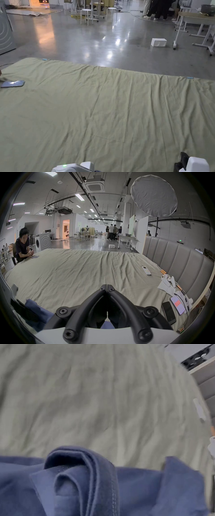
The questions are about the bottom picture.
Determine whether the shirt near (x=22, y=498) is positioned at a distance of less than 150 mm from the camera. (Y/N) -> Y
Distance, the green sheet near (x=17, y=371) to the shirt near (x=22, y=498), in mm? Leave out the unit. -> 158
Which sits closer to the camera, the green sheet near (x=17, y=371) or point (x=196, y=439), in this frame? -> green sheet near (x=17, y=371)
Could you check which is nearer to the camera, point (x=4, y=431) or point (x=96, y=344)? -> point (x=4, y=431)
Tell me how far into the scene point (x=102, y=367) sits, measured from the camera. [mm] Leave out the unit. -> 260
Is it point (x=151, y=450) or point (x=193, y=458) that's farther from the camera? -> point (x=193, y=458)
What's the distance to point (x=210, y=403) from the camera position, in mm? Leave out the unit. -> 857
What is the distance between point (x=193, y=458) and point (x=102, y=367), measured point to point, in mm? Leave out the unit. -> 353
